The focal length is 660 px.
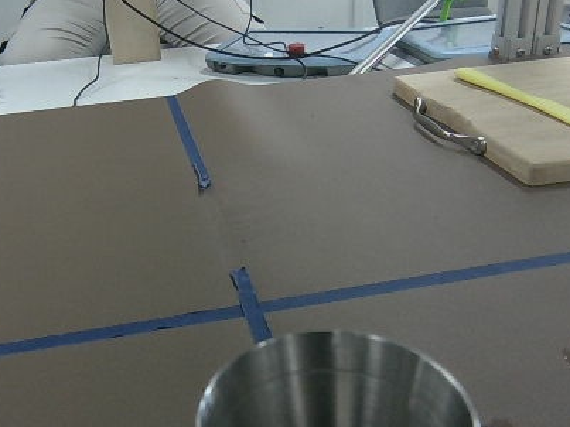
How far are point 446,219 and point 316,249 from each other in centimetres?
8.9

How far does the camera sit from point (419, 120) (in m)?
0.568

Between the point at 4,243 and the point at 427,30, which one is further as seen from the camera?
the point at 427,30

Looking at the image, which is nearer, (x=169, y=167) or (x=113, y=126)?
(x=169, y=167)

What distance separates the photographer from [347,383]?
0.134 m

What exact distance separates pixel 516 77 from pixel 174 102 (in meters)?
0.329

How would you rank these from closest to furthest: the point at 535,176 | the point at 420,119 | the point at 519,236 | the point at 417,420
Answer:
the point at 417,420 → the point at 519,236 → the point at 535,176 → the point at 420,119

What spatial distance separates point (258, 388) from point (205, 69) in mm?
1093

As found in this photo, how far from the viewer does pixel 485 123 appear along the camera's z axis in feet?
1.725

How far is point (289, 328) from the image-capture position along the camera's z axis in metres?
0.326

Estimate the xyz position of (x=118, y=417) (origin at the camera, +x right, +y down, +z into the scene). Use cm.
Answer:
(-7.0, 8.6, 27.3)

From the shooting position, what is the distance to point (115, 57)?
1.229 m

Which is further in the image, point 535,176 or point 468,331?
point 535,176

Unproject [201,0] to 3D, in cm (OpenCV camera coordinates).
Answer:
(-19.5, -49.7, 152.6)

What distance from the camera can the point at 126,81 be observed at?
112.5 centimetres

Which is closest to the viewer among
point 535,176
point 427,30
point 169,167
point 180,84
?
point 535,176

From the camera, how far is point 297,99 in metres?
0.654

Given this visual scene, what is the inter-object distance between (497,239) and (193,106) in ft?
1.143

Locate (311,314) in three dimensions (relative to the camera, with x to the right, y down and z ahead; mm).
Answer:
(13, 51, 335)

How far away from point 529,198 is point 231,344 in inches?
9.40

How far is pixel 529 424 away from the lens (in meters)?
0.269

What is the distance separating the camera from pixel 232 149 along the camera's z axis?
543 mm

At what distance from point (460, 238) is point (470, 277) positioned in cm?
4.4
